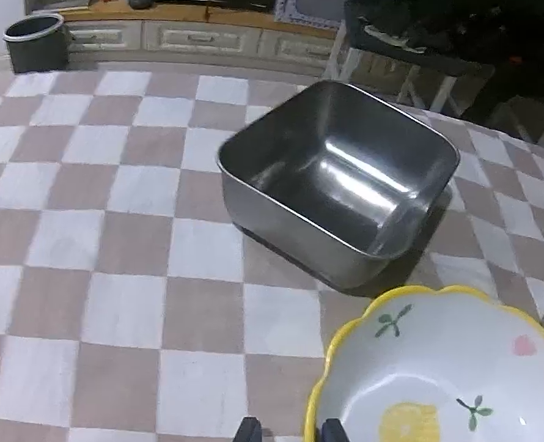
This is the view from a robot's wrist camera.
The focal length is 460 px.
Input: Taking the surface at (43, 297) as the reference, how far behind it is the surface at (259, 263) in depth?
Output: 3.8 cm.
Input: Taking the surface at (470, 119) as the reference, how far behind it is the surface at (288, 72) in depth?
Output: 34.8 cm.
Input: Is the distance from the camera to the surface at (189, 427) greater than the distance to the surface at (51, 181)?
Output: No.
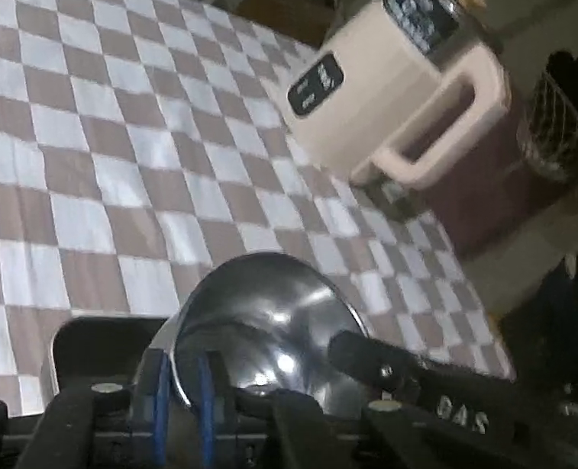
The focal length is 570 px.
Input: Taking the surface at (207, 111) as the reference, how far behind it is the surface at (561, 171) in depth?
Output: 130.0 cm.
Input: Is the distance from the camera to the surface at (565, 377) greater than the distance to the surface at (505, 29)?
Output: No.
